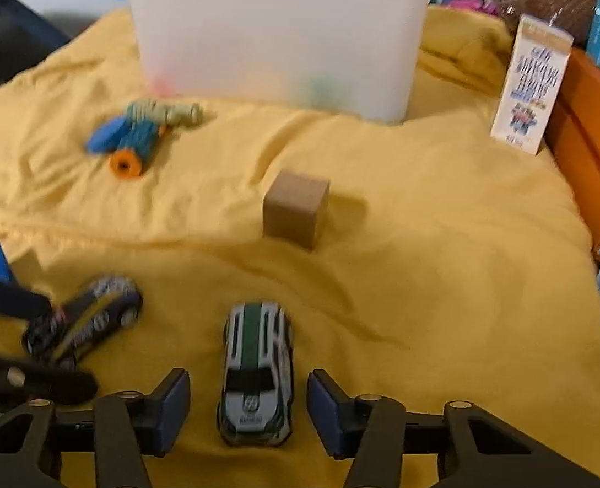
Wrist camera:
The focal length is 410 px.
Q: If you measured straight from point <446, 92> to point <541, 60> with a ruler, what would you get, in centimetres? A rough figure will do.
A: 12 centimetres
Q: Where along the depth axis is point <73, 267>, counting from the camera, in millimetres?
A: 194 millimetres
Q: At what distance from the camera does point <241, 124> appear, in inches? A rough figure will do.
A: 12 inches
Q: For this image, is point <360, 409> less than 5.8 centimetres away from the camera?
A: no
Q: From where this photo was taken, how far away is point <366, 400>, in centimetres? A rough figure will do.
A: 9 centimetres
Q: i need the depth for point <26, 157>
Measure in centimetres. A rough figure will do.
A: 26 centimetres
